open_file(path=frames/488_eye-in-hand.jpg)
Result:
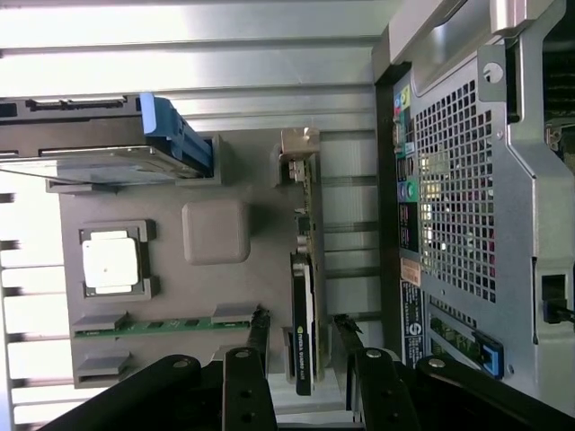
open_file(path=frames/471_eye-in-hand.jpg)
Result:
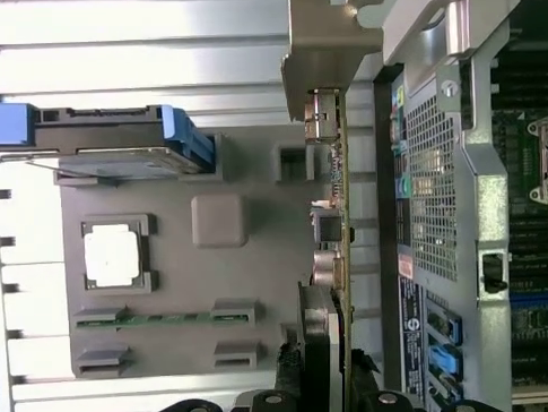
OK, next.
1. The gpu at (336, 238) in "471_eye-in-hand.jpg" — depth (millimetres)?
147 millimeters
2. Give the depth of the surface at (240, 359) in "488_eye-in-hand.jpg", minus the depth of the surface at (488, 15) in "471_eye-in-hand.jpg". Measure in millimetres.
-117 millimeters
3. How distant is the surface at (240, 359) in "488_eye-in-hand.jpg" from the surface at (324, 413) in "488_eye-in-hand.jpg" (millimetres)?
255 millimeters
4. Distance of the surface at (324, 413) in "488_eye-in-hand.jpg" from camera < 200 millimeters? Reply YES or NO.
NO
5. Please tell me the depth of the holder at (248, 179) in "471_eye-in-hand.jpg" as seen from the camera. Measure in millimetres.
380 millimeters
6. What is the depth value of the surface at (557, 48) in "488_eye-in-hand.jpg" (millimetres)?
285 millimeters
